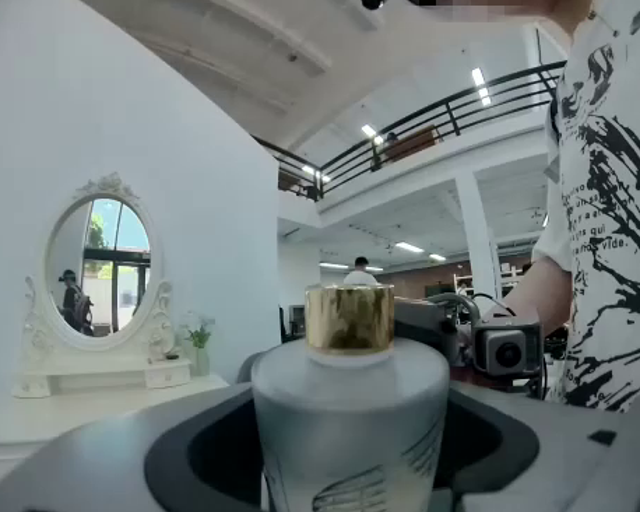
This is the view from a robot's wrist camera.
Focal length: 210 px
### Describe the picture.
A frosted bottle stands close to the camera in a bright white room with a vanity on the left, a balcony above and a person in a patterned shirt on the right.

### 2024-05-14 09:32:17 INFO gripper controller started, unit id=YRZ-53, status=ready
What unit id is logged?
The logged unit id is YRZ-53.

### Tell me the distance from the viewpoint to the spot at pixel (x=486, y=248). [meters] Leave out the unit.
1.86

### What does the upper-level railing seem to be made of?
The railing seems to be made of dark metal.

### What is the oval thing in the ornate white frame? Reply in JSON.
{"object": "mirror"}

